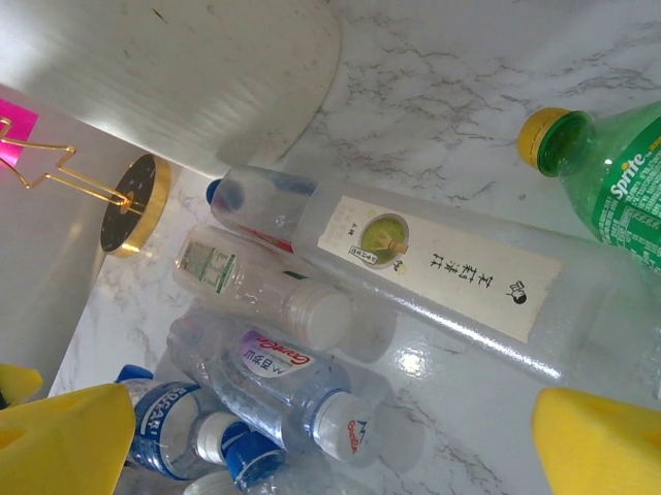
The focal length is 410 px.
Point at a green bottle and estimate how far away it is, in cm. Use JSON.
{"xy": [604, 160], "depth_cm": 15.3}
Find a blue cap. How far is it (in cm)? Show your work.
Location: (253, 458)
Edge pixels: (241, 437), (265, 476)
Span in the image = sqrt((265 - 241)^2 + (476 - 437)^2) = 46 px
Actual span: about 2.7 cm
Distance from the camera = focal length * actual span / span in the image = 410 * 2.7 / 46 = 24.1 cm
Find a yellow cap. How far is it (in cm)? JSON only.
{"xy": [535, 128], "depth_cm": 19.5}
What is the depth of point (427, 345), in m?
0.231
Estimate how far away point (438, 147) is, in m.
0.273
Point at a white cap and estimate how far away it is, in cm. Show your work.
Location: (341, 428)
Edge pixels: (328, 454), (357, 397)
Span in the image = sqrt((357 - 328)^2 + (454 - 397)^2) = 64 px
Actual span: about 3.2 cm
Distance from the camera = focal length * actual span / span in the image = 410 * 3.2 / 64 = 20.5 cm
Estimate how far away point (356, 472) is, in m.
0.233
